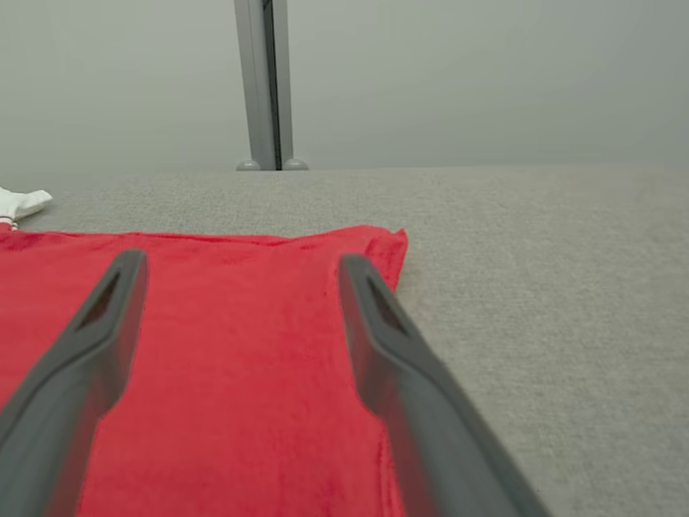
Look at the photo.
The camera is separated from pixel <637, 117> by 67.2 centimeters.
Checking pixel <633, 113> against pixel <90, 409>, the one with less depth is pixel <90, 409>.
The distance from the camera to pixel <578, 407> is 22.3 centimeters.
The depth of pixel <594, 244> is 32.3 centimeters.
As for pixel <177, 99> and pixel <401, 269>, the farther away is pixel <177, 99>.
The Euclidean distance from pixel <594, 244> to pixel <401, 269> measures 12.1 centimeters.
